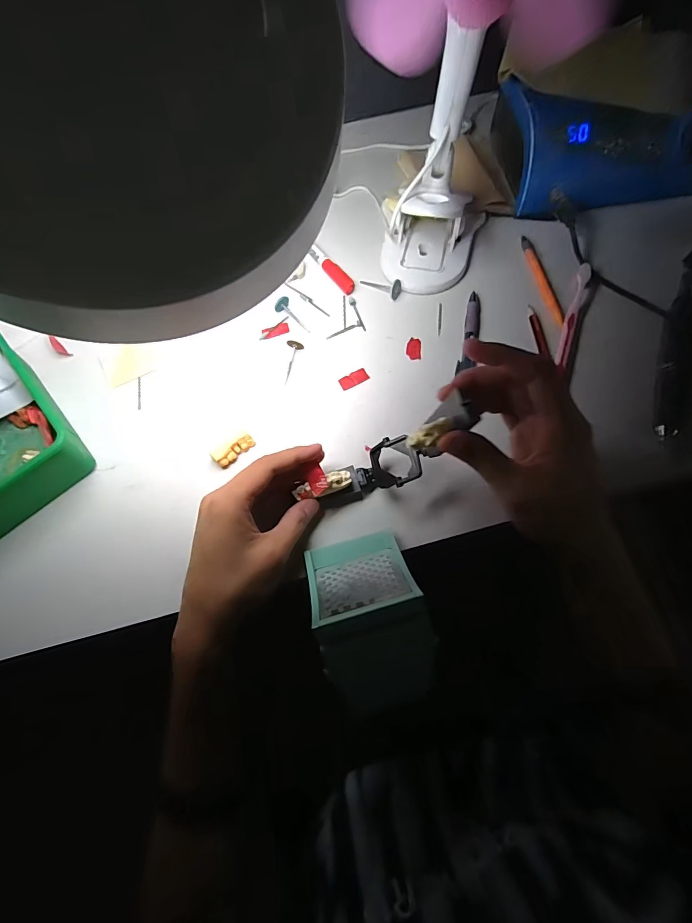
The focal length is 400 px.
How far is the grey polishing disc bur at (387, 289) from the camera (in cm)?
43.8
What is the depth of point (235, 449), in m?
0.36
